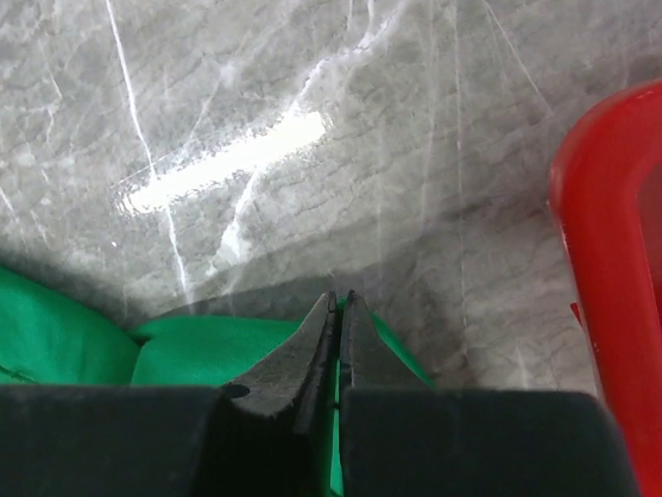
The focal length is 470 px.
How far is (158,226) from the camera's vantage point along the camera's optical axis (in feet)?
0.660

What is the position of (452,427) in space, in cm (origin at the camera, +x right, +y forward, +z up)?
(0.8, 3.2, -1.2)

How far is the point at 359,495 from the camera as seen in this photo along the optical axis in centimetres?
2.9

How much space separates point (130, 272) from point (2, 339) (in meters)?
0.066

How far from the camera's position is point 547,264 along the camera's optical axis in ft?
0.563

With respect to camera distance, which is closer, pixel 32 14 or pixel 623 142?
pixel 623 142

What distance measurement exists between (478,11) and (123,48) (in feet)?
0.427

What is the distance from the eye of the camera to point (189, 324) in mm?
211

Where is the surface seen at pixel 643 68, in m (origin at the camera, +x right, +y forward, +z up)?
(0.102, 0.144, 0.059)

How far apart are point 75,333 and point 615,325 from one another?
211 millimetres

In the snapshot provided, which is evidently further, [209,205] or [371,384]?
[209,205]

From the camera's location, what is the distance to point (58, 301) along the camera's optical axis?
0.217 m

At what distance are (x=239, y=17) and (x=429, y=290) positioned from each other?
0.405 feet

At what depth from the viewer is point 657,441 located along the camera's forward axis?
0.101m

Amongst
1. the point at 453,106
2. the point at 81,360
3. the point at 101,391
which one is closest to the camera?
the point at 101,391

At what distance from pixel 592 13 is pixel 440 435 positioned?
0.161 meters

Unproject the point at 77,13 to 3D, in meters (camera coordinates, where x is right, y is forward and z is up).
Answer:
(-0.095, 0.179, 0.088)

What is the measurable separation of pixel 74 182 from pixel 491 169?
170mm

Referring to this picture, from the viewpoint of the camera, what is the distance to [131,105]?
0.186m

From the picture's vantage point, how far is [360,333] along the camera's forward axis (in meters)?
0.108

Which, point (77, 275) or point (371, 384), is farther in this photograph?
point (77, 275)

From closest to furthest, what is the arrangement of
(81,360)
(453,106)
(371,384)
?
(371,384) < (453,106) < (81,360)

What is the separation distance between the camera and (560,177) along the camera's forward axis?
92 millimetres
